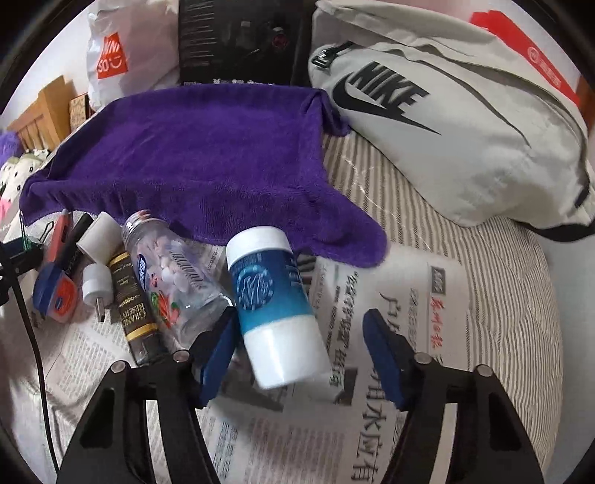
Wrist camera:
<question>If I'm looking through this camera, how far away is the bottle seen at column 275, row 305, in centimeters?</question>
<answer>Maybe 9.2cm.</answer>
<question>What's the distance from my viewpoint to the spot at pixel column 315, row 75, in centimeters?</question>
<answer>Around 24.4cm.</answer>
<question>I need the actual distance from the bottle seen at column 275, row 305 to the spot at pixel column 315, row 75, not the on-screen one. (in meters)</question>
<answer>Around 0.307m, point to point.</answer>
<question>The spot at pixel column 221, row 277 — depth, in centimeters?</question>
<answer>Somewhere near 13.1cm.</answer>
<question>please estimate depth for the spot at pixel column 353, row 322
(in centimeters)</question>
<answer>Its depth is about 12.6cm.</answer>
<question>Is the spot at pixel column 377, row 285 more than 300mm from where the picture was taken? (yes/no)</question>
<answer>No</answer>
